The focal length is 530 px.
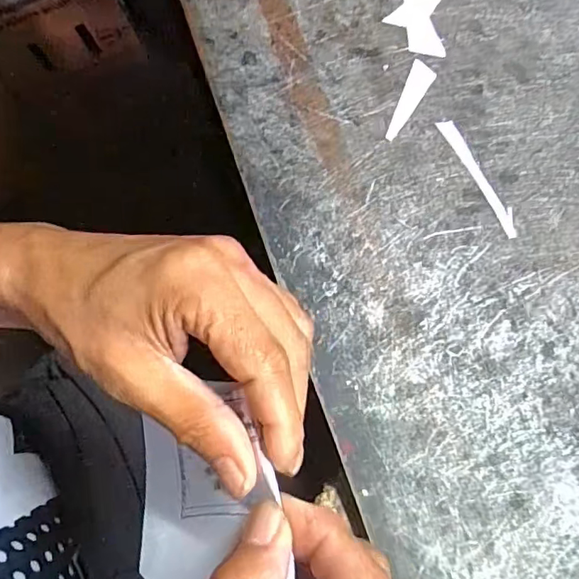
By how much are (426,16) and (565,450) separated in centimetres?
25.0

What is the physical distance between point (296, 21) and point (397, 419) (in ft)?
0.771

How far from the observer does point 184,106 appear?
1482mm

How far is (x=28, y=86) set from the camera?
1344 millimetres

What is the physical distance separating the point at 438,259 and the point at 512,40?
5.70 inches

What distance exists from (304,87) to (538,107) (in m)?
0.131

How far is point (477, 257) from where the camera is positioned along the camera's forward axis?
26.9 centimetres

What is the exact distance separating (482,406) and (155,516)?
0.156 m

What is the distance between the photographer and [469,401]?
0.247 m

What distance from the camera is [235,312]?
18.1cm

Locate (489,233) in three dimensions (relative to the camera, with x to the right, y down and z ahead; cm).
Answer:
(10.4, -2.9, 27.3)

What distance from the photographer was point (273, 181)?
0.928 ft

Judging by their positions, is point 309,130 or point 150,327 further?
point 309,130

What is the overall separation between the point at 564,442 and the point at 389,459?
0.081 meters

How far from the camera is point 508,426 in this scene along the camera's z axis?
9.59 inches

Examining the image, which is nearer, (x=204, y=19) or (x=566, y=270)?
(x=566, y=270)

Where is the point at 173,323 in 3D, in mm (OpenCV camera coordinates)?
(-41, 12, 185)

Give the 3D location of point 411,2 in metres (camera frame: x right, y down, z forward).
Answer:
(0.073, -0.172, 0.316)

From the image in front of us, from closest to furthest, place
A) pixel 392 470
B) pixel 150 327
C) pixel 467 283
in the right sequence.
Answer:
pixel 150 327 < pixel 392 470 < pixel 467 283

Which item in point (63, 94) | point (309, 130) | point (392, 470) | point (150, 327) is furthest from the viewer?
point (63, 94)

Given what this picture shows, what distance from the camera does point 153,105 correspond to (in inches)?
57.39

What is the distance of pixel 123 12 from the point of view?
4.046 feet

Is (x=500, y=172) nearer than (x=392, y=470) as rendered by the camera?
No
